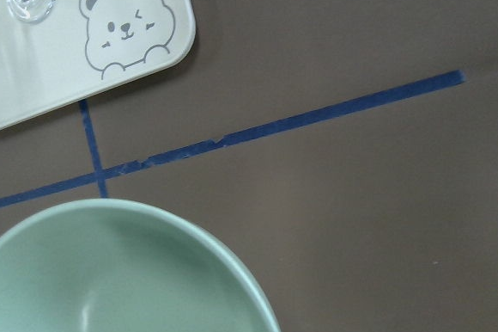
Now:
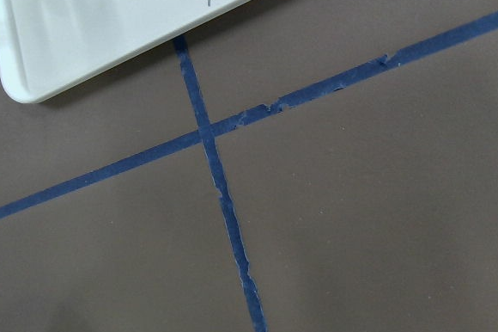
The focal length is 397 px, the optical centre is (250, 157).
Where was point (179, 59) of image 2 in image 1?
[83, 117]
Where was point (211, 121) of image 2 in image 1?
[103, 167]
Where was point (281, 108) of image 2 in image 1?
[149, 165]
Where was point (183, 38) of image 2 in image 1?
[85, 101]
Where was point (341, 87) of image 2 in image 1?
[187, 156]
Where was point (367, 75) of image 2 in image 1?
[204, 150]
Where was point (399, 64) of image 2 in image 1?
[224, 146]
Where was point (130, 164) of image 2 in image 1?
[48, 191]
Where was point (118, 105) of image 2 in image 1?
[40, 145]
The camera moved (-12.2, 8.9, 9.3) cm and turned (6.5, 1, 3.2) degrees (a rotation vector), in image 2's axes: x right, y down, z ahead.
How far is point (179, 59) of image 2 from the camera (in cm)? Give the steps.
Same point in image 1: (83, 117)
Lens distortion: small
Corrected for the turn = (83, 117) rotated by (-6.5, -1, -3.2) degrees = (75, 172)
Disparity in y = 172 - 59 = 113 px
Pixels from centre = 172 - 157 = 15 px
Depth = (focal length · move down - pixels from centre · move ahead) / disparity = (397 · 8.9 - 15 · 9.3) / 113 = (3533.3 - 139.5) / 113 = 3393.8 / 113 = 30.0 cm
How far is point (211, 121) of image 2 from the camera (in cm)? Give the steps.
Same point in image 1: (103, 167)
Lens distortion: small
Corrected for the turn = (103, 167) rotated by (-6.5, -1, -3.2) degrees = (96, 221)
Disparity in x = 96 - 211 = -115 px
Pixels from centre = 96 - 250 = -154 px
Depth = (focal length · move right - pixels from centre · move ahead) / disparity = (397 · (-12.2) - (-154) · 9.3) / (-115) = (-4843.4 - (-1432.2)) / (-115) = -3411.2 / (-115) = 29.7 cm
